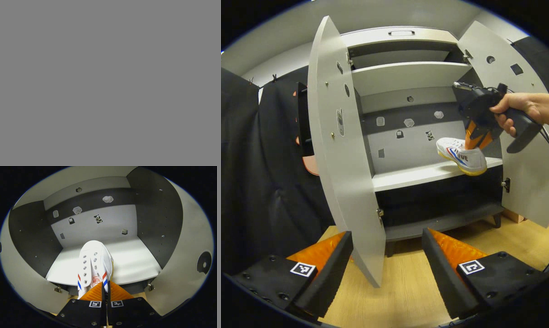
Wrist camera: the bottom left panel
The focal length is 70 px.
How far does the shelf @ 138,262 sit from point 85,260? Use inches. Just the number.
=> 7.6
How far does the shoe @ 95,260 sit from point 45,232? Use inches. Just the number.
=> 14.3
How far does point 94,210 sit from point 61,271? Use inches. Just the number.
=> 14.7
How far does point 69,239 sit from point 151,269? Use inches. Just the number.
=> 18.9
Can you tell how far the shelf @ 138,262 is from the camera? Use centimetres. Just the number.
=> 25.0
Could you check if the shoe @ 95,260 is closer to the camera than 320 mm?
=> yes
